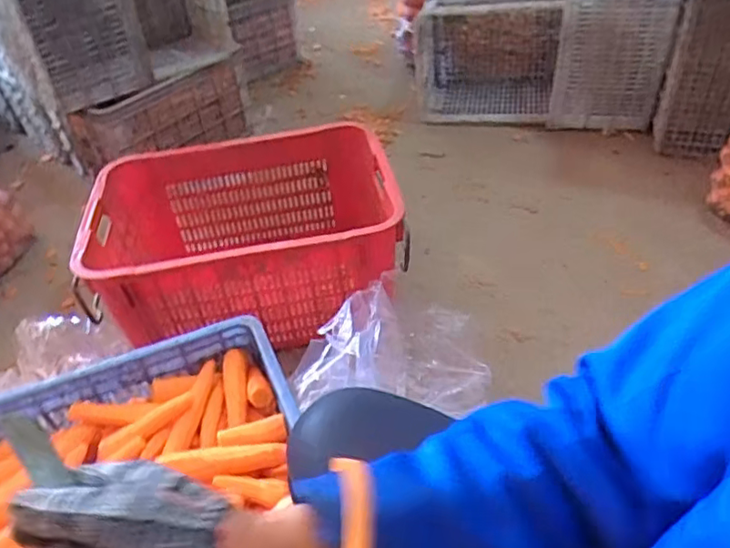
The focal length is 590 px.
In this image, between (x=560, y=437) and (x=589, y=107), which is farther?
(x=589, y=107)

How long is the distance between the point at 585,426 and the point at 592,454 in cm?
1.9

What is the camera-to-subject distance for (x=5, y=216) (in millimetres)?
1566

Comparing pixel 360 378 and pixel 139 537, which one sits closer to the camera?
pixel 139 537

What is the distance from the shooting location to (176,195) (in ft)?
4.900

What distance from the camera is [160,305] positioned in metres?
1.116

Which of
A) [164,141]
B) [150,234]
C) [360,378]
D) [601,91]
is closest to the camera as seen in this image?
[360,378]

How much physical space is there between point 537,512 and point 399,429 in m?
0.279

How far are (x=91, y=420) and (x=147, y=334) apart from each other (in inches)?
11.18

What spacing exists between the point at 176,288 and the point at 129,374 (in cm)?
21.7

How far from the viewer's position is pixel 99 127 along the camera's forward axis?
1840 millimetres

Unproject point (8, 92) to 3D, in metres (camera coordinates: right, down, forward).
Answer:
(-1.352, -0.689, 2.253)

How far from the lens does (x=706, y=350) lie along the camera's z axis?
294mm

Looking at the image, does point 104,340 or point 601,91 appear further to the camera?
point 601,91

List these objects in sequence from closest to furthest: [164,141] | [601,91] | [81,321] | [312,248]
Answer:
[312,248], [81,321], [601,91], [164,141]

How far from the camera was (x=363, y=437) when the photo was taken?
58.8 centimetres

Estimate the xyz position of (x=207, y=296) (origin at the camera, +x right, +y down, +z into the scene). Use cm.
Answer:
(-30.0, 4.2, 112.7)

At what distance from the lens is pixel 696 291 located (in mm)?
330

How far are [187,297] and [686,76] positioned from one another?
121.2 cm

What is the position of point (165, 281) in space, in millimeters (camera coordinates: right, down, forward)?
(-363, 14, 1079)

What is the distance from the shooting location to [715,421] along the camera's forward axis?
27.2cm

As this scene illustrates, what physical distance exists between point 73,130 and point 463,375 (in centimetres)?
149.2

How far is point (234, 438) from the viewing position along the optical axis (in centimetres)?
84.6
